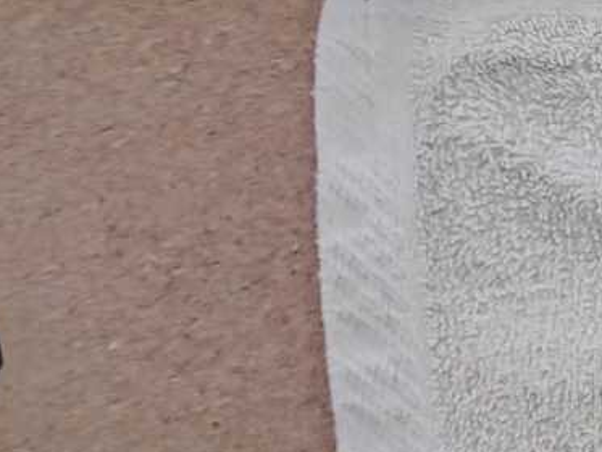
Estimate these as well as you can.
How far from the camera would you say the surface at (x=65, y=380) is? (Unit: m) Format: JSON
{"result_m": 0.164}
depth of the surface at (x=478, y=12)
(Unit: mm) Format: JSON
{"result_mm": 163}
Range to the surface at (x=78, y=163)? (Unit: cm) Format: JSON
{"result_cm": 16.5}
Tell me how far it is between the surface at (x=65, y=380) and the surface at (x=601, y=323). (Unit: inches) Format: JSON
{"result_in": 4.0}
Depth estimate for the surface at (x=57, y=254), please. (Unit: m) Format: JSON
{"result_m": 0.165}
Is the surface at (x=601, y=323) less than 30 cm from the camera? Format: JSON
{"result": true}
